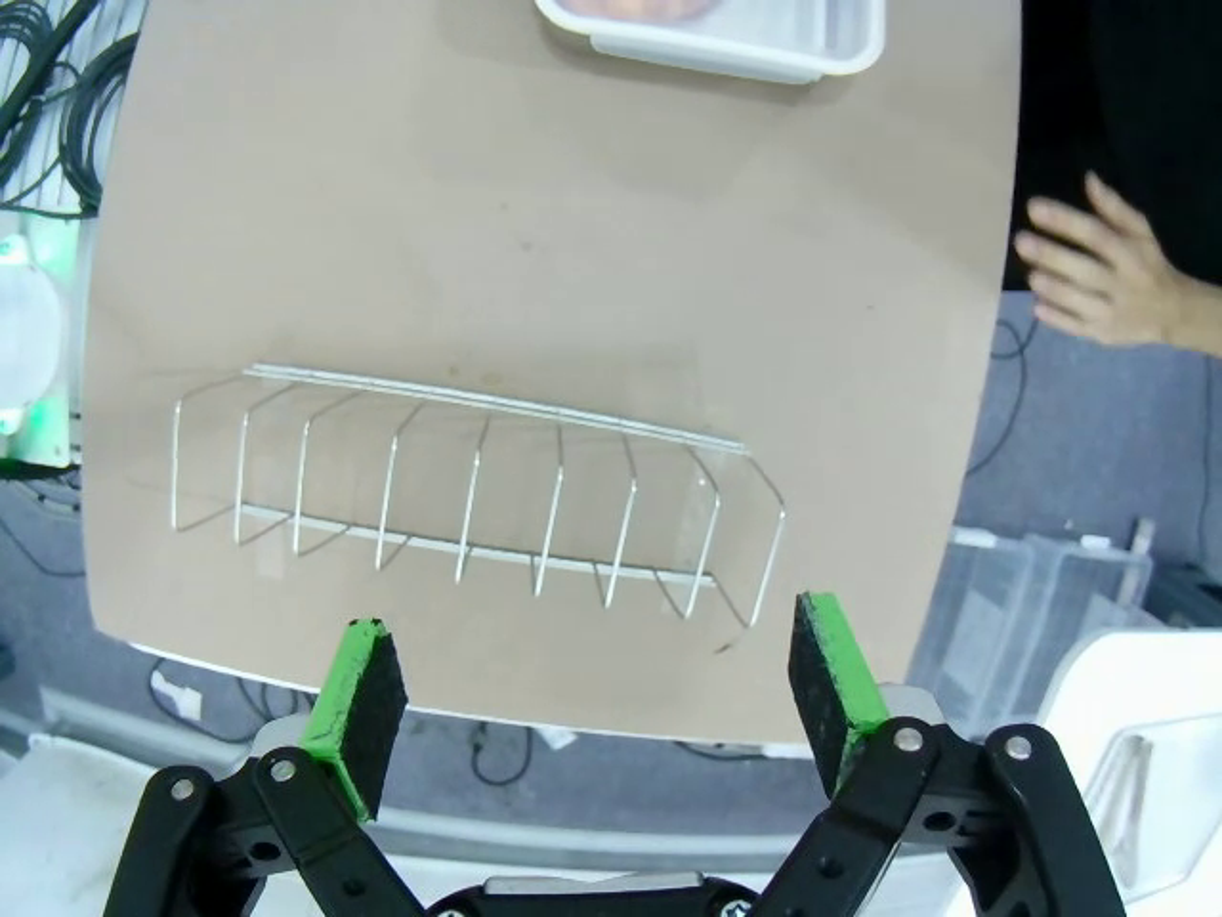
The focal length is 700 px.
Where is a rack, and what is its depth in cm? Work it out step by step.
Location: (621, 438)
Edges: (462, 579), (490, 394)
Apparent size = sqrt((490 - 462)^2 + (579 - 394)^2) = 187 px
Real size: about 11.4 cm
Distance from the camera = focal length * real size / apparent size = 700 * 11.4 / 187 = 42.7 cm
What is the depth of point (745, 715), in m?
0.455
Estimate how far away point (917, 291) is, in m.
0.400
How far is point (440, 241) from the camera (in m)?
0.372
